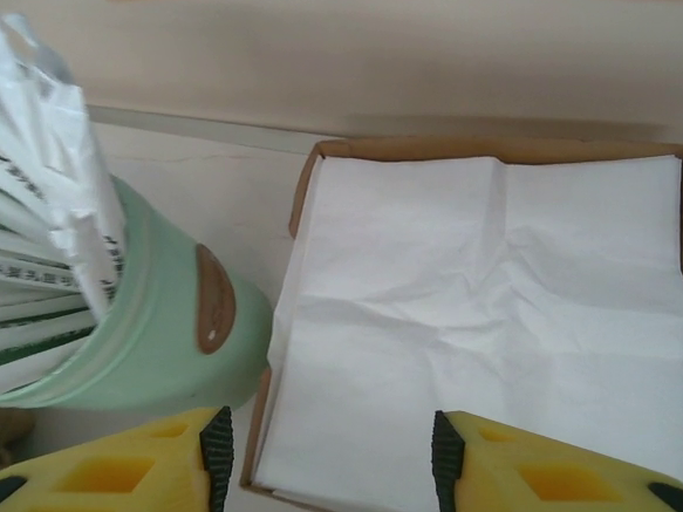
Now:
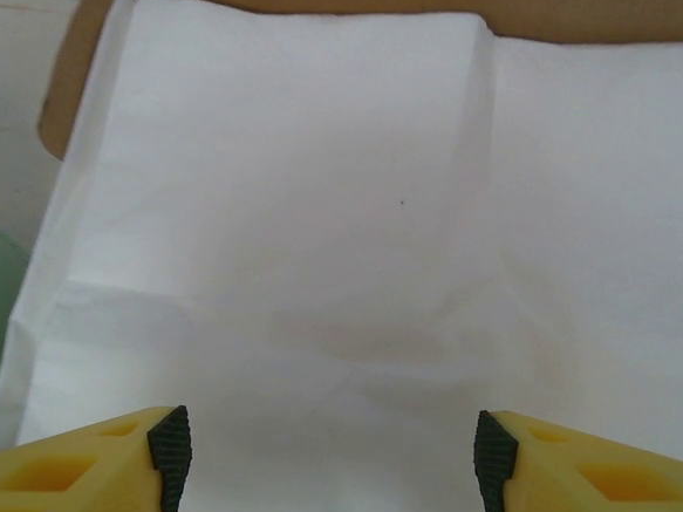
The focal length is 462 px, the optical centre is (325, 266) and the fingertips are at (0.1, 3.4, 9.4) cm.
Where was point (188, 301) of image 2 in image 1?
[360, 302]
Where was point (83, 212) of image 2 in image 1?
[305, 262]
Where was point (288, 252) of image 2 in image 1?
[406, 276]
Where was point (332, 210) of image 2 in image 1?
[425, 255]
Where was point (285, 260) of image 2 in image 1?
[405, 280]
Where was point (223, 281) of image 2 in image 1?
[376, 292]
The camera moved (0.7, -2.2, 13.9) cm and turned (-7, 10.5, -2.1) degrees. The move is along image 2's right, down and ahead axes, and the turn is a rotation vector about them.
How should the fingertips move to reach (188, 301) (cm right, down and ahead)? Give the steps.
In image 1: (360, 302)
Lens distortion: small
Without the rotation = (360, 302) rotated by (7, -10.5, 2.1) degrees = (275, 245)
Parallax in x = 275 - 188 = 87 px
Pixels from centre = 275 - 325 = -50 px
Depth = (focal length · move right - pixels from centre · move ahead) / parallax = (462 · 0.7 - (-50) · 13.9) / 87 = (323.4 - (-695)) / 87 = 1018.4 / 87 = 11.7 cm
Right of the camera = (x - centre x) · depth / focal length = (188 - 325) · 11.7 / 462 = -3.5 cm
Down from the camera = (y - centre y) · depth / focal length = (301 - 266) · 11.7 / 462 = 0.9 cm
From the fingertips = (right, down, depth) - fingertips = (-3.5, 0.9, 11.7) - (0.1, 3.4, 9.4) = (-3.6, -2.5, 2.3) cm
Is that point where the fingertips would close? no
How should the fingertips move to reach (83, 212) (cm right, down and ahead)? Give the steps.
In image 1: (305, 262)
Lens distortion: small
Without the rotation = (305, 262) rotated by (7, -10.5, 2.1) degrees = (219, 202)
Parallax in x = 219 - 83 = 136 px
Pixels from centre = 219 - 325 = -106 px
Depth = (focal length · move right - pixels from centre · move ahead) / parallax = (462 · 0.7 - (-106) · 13.9) / 136 = (323.4 - (-1473.4)) / 136 = 1796.8 / 136 = 13.2 cm
Right of the camera = (x - centre x) · depth / focal length = (83 - 325) · 13.2 / 462 = -6.9 cm
Down from the camera = (y - centre y) · depth / focal length = (212 - 266) · 13.2 / 462 = -1.5 cm
From the fingertips = (right, down, depth) - fingertips = (-6.9, -1.5, 13.2) - (0.1, 3.4, 9.4) = (-7.0, -4.9, 3.8) cm
Is that point where the fingertips would close? no
